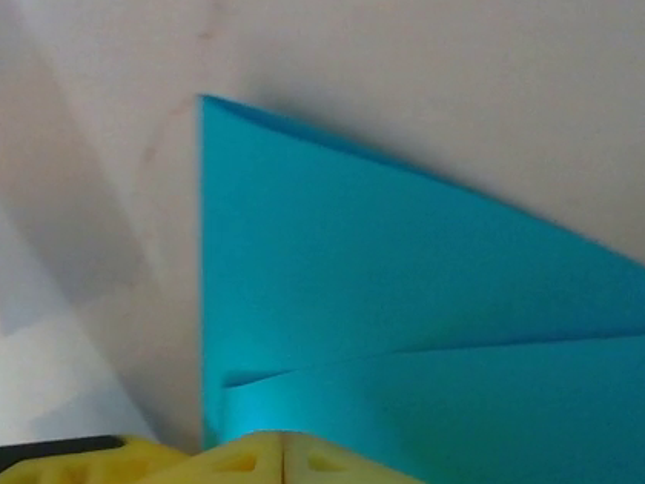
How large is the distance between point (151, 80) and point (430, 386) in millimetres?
76

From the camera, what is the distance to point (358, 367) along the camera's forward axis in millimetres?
98

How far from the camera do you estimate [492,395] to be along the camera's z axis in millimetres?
82

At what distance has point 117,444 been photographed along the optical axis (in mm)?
148

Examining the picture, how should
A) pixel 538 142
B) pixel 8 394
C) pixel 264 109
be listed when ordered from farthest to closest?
pixel 8 394, pixel 264 109, pixel 538 142

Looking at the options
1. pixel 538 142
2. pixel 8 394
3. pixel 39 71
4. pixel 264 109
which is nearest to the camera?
pixel 538 142

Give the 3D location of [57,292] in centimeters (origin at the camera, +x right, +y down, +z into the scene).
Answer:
(-8.5, 1.6, 18.7)

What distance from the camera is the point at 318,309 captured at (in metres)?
0.099

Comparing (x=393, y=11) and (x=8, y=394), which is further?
(x=8, y=394)

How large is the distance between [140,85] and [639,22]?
3.50 inches

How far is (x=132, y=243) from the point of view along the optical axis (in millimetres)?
141

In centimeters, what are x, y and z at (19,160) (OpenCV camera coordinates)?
(-9.1, -2.4, 17.4)

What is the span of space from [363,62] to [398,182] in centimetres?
1.7

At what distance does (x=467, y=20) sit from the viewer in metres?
0.070

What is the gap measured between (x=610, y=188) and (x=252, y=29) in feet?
0.184

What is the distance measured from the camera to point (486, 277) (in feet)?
0.253

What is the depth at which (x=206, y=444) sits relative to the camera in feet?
0.458

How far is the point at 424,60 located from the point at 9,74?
0.428 feet

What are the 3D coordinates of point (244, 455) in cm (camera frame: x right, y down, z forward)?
(-1.1, 2.9, 8.2)

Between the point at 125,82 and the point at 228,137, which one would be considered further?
the point at 125,82

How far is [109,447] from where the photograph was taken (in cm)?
14.7

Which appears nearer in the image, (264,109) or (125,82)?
(264,109)
